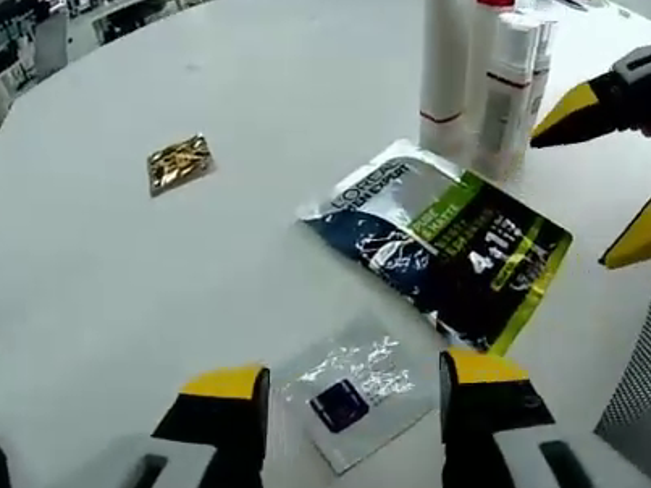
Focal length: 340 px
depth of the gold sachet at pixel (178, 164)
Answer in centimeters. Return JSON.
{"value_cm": 29.3}
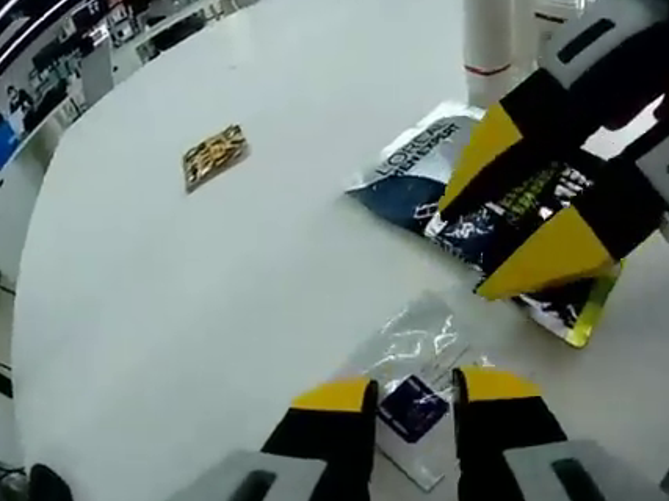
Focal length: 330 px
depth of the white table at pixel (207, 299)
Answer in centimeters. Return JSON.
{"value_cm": 18.5}
